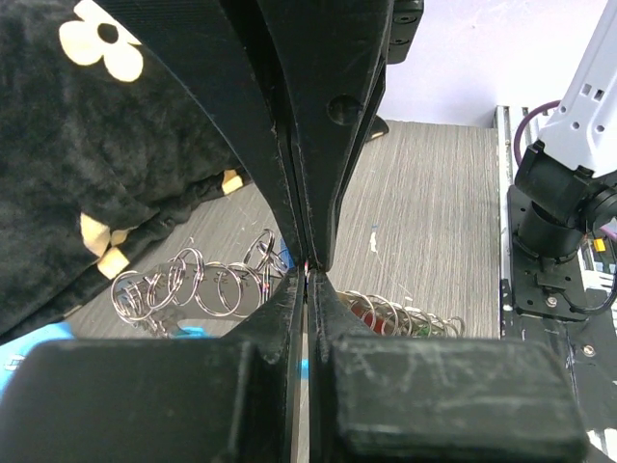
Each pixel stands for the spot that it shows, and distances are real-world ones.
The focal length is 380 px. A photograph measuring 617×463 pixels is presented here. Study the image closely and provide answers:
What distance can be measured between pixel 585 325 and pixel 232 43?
1.480ft

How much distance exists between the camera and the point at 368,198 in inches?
21.38

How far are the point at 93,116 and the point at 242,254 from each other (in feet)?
0.764

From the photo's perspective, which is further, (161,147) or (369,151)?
(369,151)

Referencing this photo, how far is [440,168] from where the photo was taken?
570 millimetres

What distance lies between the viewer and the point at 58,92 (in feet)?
1.298

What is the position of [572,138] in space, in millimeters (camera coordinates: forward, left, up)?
(319, -225, 81)

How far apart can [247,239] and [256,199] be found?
7.9 cm

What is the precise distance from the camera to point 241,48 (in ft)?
0.236

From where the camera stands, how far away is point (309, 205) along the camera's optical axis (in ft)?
0.386

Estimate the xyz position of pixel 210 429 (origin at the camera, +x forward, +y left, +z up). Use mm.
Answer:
(31, 8, -16)

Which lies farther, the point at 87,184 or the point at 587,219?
the point at 87,184

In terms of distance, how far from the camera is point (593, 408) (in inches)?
13.06

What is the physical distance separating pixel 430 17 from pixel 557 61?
0.211 m

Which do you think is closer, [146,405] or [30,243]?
[146,405]

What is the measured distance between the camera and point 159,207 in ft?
1.719

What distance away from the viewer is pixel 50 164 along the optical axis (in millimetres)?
398

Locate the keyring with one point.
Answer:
[195, 285]
